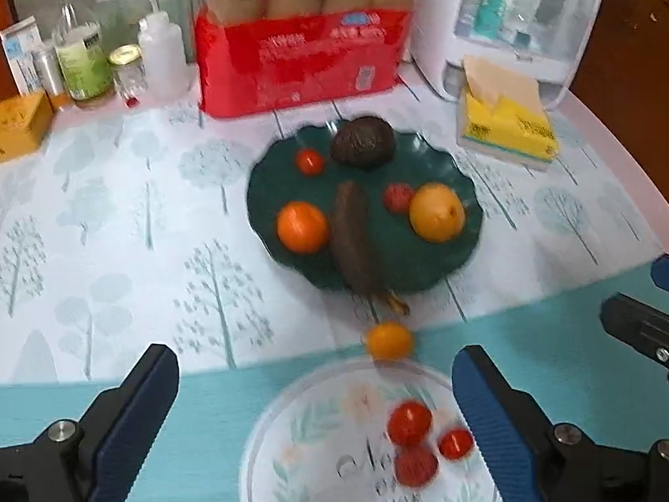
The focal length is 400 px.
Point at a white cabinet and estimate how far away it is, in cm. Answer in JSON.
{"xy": [514, 0], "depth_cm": 46.7}
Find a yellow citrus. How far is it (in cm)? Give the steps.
Location: (436, 211)
Edge pixels: (415, 192), (458, 235)
Span in pixels = √((458 - 415)² + (235 - 192)²) = 61 px
Real span ≈ 5.8 cm
Distance = focal length · real span / span in pixels = 400 · 5.8 / 61 = 38.0 cm
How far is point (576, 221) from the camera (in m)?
0.421
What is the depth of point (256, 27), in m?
0.381
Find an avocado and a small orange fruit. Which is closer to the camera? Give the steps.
Avocado: at (363, 141), depth ≈ 40.8 cm
Small orange fruit: at (389, 341), depth ≈ 29.8 cm
Compare the depths: 29.8 < 40.8
Closer: small orange fruit
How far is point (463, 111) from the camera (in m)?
0.481
